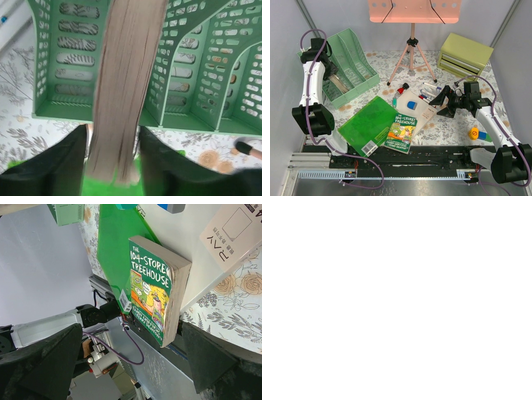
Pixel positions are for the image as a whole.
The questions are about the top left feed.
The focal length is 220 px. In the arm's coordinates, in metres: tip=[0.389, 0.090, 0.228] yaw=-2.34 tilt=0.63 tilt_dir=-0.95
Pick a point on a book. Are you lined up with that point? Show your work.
Book: at (128, 74)
Where the gripper would land if lowered vertically: (112, 130)
Offset right in the picture ≈ 0.007 m
Offset up in the picture ≈ 0.039 m
Picture right, in the arm's axes = (cos(yaw), sin(yaw)) = (cos(-2.34), sin(-2.34)) = (-0.696, -0.718)
Picture up, in the arm's axes = (-sin(yaw), cos(yaw)) = (0.718, -0.696)
Move = offset right × picture right + offset up × picture up = 0.007 × (-0.696, -0.718) + 0.039 × (0.718, -0.696) = (0.023, -0.032) m
Target = tip + move = (0.389, 0.090) + (0.023, -0.032) = (0.412, 0.058) m
Length of the move = √(0.023² + (-0.032)²) = 0.039 m
Lined up (within 0.02 m)? 0.039 ≥ 0.02, so no
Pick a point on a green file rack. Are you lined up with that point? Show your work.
Green file rack: at (60, 53)
Where the gripper would land if lowered vertically: (112, 130)
Offset right in the picture ≈ -0.054 m
Offset up in the picture ≈ 0.043 m
Picture right, in the arm's axes = (cos(yaw), sin(yaw)) = (cos(-2.34), sin(-2.34)) = (-0.696, -0.718)
Picture up, in the arm's axes = (-sin(yaw), cos(yaw)) = (0.718, -0.696)
Move = offset right × picture right + offset up × picture up = -0.054 × (-0.696, -0.718) + 0.043 × (0.718, -0.696) = (0.068, 0.009) m
Target = tip + move = (0.389, 0.090) + (0.068, 0.009) = (0.457, 0.099) m
Length of the move = √(0.068² + 0.009²) = 0.069 m
Lined up (within 0.02 m)? 0.069 ≥ 0.02, so no
